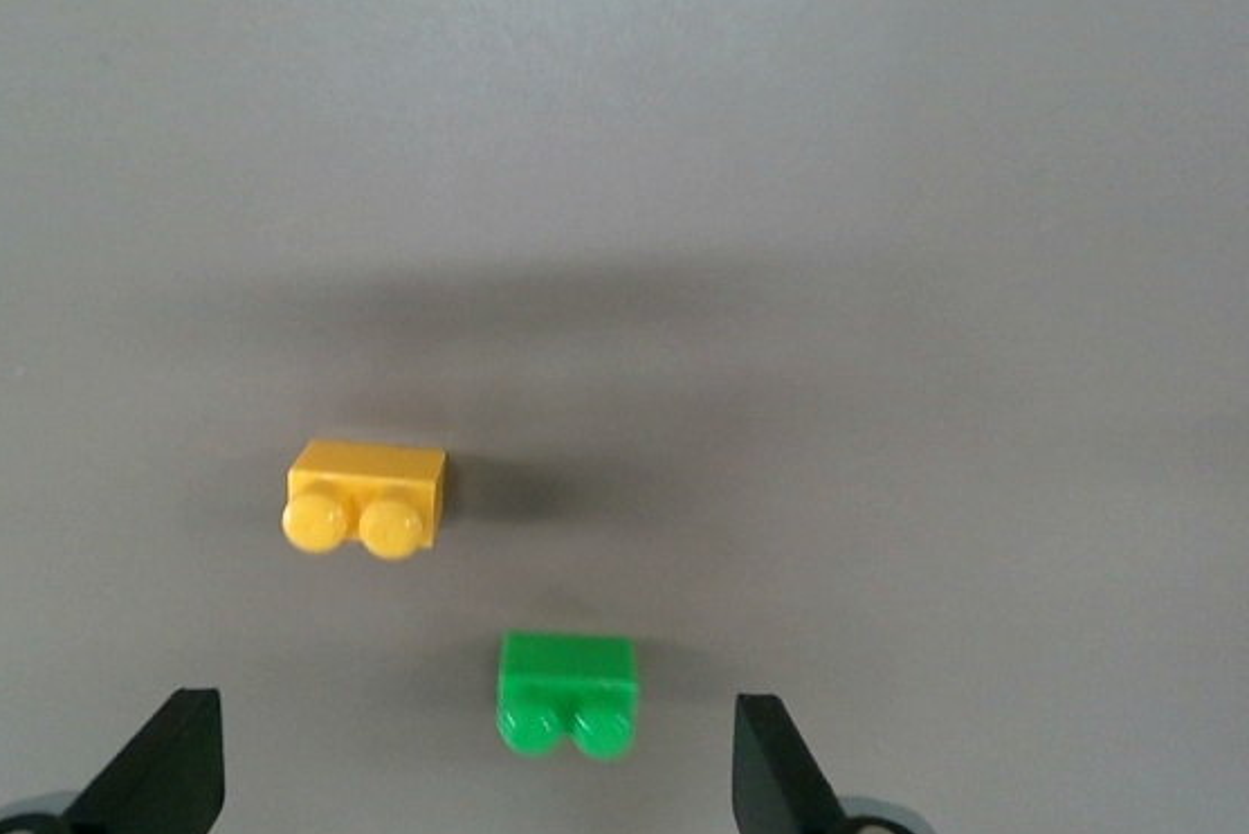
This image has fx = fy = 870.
To carry the yellow block at 374,493 over to the small green brick at 567,684, should the arm head toward the left side of the frame? Answer: no
Suppose a half-photo thumbnail must include the yellow block at 374,493. Which half, right or left, should it show? Answer: left
Scanning this photo from bottom to top, which of the small green brick at 567,684 or the yellow block at 374,493 do you reach last? Answer: the yellow block
